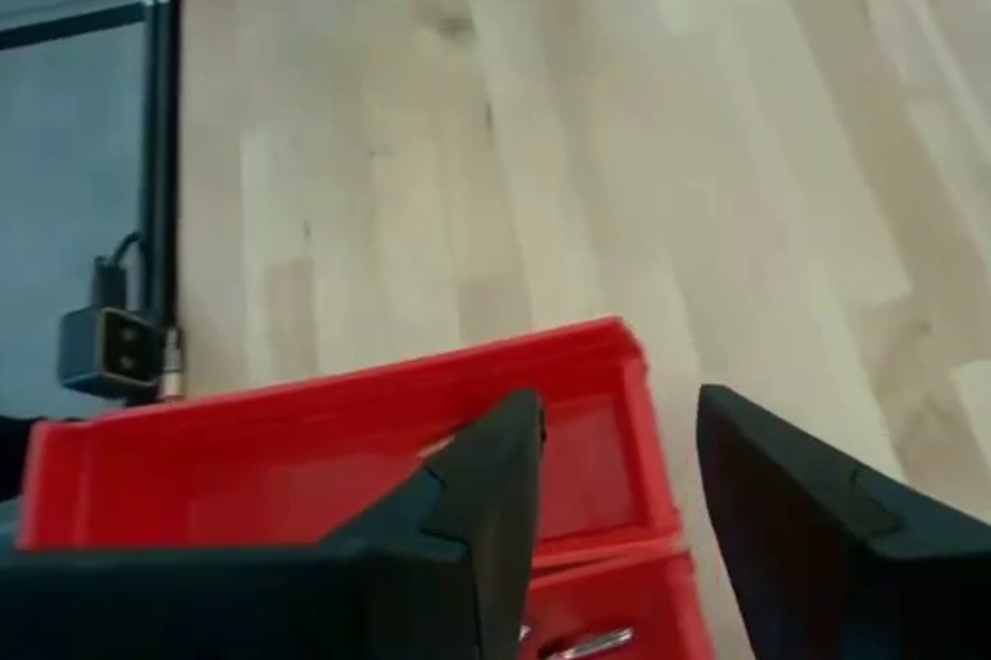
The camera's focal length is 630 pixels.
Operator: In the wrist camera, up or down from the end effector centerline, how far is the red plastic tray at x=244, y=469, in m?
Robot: down: 0.164 m
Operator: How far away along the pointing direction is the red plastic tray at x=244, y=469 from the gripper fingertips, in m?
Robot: 0.223 m
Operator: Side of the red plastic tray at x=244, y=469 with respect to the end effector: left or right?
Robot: left
